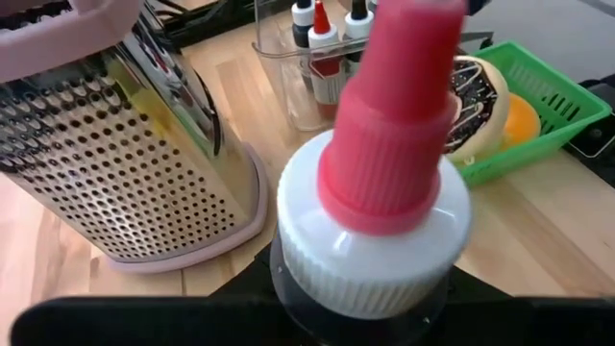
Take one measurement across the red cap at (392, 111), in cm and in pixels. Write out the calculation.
Actual span ≈ 1.6 cm
Edge pixels: (340, 100), (451, 124)
Span in pixels = sqrt((451 - 340)^2 + (124 - 100)^2) = 114 px
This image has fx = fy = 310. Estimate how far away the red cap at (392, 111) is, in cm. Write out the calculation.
Distance from the camera = focal length * actual span / span in pixels = 310 * 1.6 / 114 = 4.4 cm
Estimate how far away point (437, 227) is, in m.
0.057
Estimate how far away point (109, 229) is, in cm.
22.2
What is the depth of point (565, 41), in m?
1.540
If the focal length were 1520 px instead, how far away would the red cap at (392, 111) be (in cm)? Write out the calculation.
Distance from the camera = focal length * actual span / span in pixels = 1520 * 1.6 / 114 = 21.3 cm
